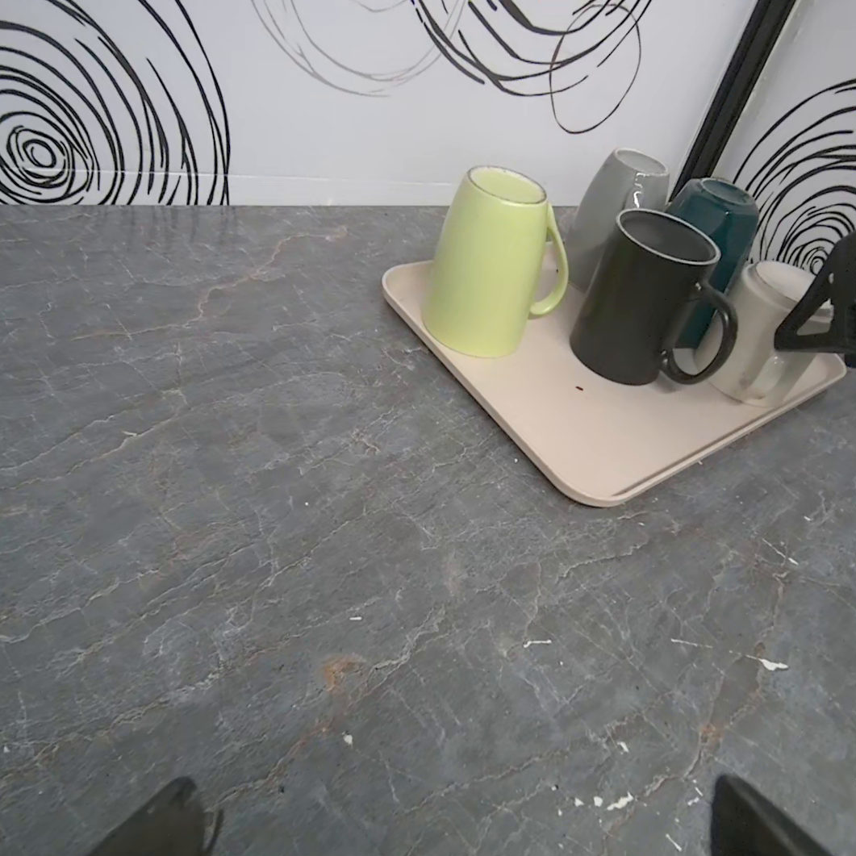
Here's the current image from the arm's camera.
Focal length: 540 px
Jaw opening for the black mug located at x=661, y=256 (cm)? Digits only.
10.8
From the camera, how far is the white mug located at x=757, y=374 (cm)? Digits only.
42.6
Need depth of the black mug located at x=661, y=256 from the camera. (in cm) Digits only.
37.0
dist the white mug located at x=757, y=374 to the black mug located at x=661, y=256 (cm)? Digits only.
12.9
